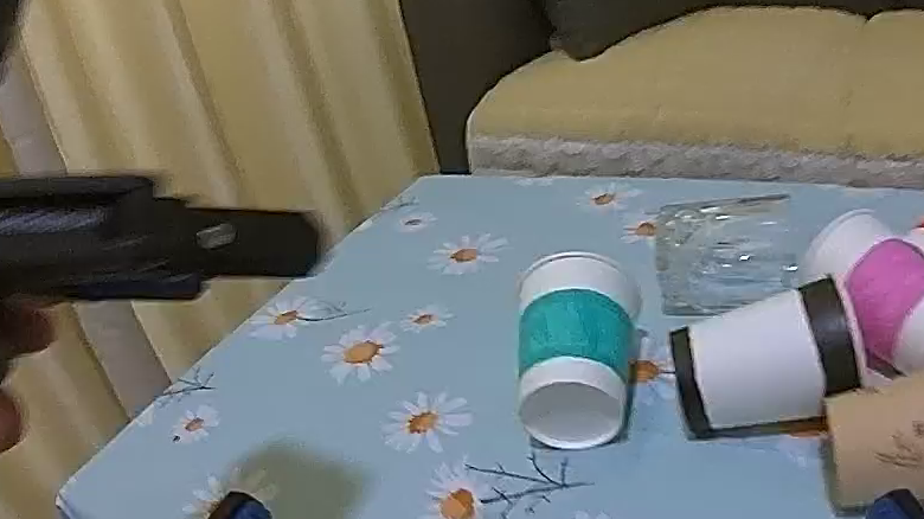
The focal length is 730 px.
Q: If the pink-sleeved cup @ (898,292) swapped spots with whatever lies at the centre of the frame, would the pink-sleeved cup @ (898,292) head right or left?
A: left
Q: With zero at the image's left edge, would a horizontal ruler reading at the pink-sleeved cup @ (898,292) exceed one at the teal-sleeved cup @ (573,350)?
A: yes
